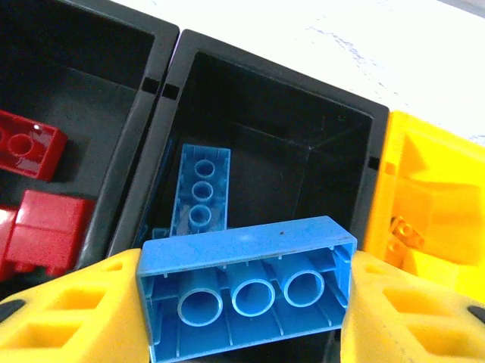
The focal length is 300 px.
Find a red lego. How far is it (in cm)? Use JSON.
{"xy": [32, 145], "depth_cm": 17.2}
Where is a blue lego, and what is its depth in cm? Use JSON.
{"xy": [238, 287], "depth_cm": 8.3}
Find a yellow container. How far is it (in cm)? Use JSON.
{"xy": [427, 224], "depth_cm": 24.9}
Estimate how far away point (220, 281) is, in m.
0.088
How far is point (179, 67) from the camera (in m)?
0.142
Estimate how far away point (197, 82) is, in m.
0.176
